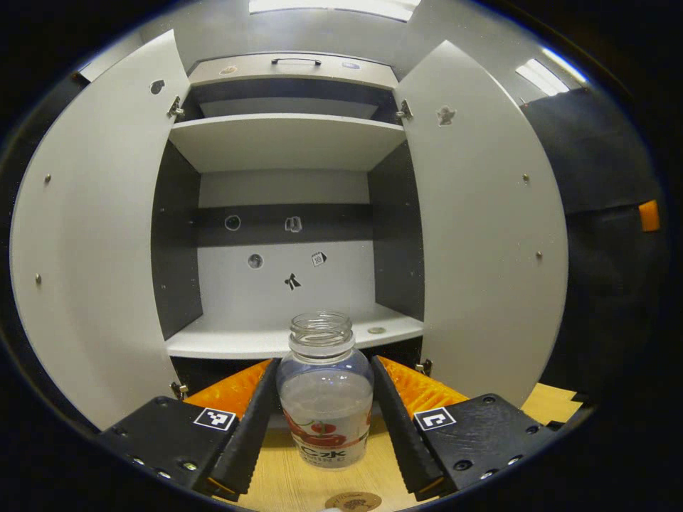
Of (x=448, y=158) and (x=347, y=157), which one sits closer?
(x=448, y=158)

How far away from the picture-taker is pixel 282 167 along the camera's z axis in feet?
1.745

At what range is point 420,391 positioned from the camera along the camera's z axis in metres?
0.097

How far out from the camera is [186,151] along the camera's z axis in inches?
13.62

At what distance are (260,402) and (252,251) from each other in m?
0.462

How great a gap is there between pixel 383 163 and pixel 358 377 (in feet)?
1.759

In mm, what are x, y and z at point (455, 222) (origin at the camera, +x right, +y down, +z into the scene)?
(161, -53, 289)

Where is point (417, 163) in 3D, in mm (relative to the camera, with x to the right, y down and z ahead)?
(138, -186, 361)

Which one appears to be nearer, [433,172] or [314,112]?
[433,172]

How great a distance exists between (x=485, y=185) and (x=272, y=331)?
425 millimetres

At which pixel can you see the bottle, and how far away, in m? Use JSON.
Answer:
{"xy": [325, 398], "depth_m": 0.100}

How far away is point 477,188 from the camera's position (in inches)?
9.41

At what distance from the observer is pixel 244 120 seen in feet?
0.982

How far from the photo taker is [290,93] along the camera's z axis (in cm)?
38.4

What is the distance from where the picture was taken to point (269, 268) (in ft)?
1.701

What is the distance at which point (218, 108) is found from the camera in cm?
38.0

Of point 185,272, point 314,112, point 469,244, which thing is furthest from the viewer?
point 314,112

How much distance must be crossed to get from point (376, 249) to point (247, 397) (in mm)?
513
